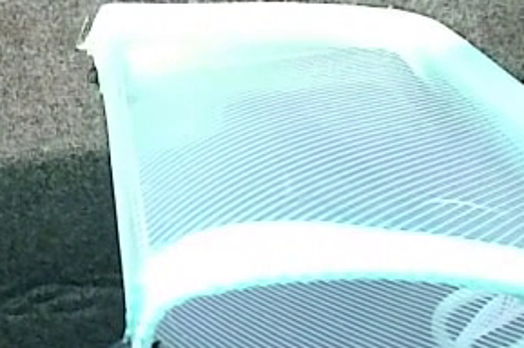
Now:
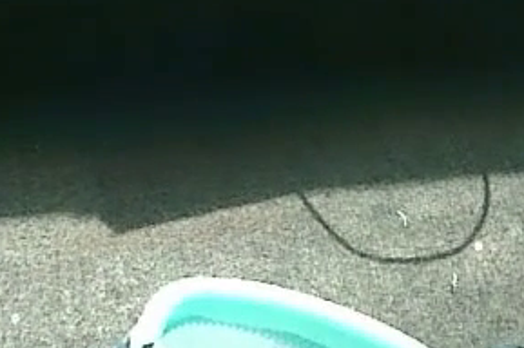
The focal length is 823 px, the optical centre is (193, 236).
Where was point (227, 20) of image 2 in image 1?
out of view
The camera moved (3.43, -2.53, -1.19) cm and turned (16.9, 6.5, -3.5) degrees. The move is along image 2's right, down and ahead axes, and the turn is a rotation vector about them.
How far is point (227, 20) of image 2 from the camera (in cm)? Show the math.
Match in image 1: out of view, so can't triangulate
Depth: about 35.0 cm
